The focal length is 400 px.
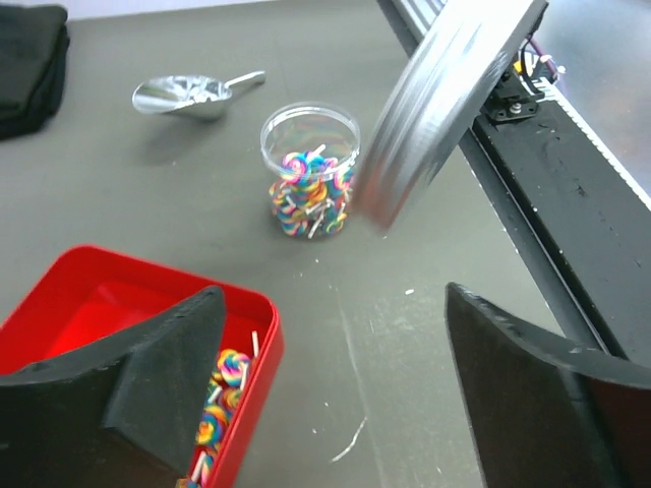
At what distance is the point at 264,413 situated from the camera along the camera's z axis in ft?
0.99

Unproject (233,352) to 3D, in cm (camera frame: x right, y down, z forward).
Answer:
(-7.8, 8.7, 31.9)

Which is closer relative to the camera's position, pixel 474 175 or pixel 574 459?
pixel 574 459

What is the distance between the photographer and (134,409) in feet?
0.28

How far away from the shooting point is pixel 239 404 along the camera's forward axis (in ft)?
0.82

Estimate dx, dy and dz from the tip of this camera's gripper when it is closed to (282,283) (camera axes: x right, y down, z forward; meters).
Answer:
(-0.045, 0.016, 0.215)

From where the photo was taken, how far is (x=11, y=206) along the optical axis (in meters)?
0.41

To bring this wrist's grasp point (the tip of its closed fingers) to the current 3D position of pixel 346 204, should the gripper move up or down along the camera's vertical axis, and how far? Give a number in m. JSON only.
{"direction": "up", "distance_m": 0.056}

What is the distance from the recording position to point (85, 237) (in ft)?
1.28

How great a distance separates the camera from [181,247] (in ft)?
1.26

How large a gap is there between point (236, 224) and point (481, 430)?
0.33 metres

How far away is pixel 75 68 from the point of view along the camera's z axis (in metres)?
0.54

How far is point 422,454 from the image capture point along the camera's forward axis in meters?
0.29

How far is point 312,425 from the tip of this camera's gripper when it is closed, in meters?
0.19

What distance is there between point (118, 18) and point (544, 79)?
642 millimetres

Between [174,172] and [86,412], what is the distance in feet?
1.33

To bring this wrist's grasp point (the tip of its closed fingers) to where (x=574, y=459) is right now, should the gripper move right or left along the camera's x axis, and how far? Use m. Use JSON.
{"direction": "right", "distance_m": 0.042}

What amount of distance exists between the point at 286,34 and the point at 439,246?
16.58 inches

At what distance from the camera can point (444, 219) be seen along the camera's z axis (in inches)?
16.06

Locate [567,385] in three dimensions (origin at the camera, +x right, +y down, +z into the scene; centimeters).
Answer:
(4.2, 2.5, 7.0)

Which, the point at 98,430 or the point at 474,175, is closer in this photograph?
the point at 98,430

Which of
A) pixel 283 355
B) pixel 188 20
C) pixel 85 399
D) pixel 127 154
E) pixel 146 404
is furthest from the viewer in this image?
pixel 188 20

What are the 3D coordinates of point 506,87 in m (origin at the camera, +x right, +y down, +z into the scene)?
(0.221, -0.198, 0.498)

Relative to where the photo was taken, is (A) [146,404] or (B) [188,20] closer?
(A) [146,404]

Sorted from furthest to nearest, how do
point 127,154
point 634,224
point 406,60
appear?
point 406,60, point 127,154, point 634,224

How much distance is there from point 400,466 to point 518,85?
470 millimetres

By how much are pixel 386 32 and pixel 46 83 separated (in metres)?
0.47
